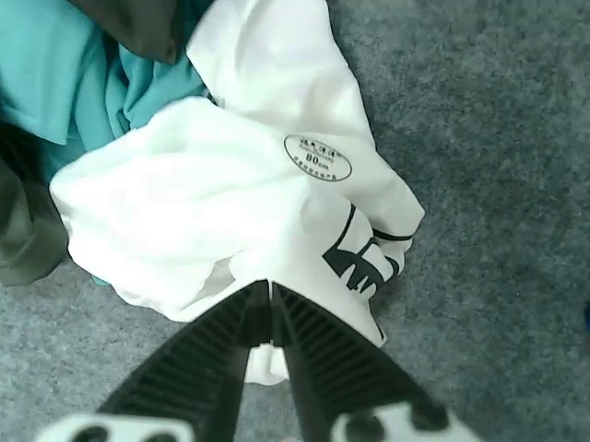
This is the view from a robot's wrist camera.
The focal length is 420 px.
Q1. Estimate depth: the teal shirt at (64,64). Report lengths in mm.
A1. 171

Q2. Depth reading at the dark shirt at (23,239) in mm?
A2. 204

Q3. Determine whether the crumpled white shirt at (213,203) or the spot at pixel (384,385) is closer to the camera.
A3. spot at pixel (384,385)

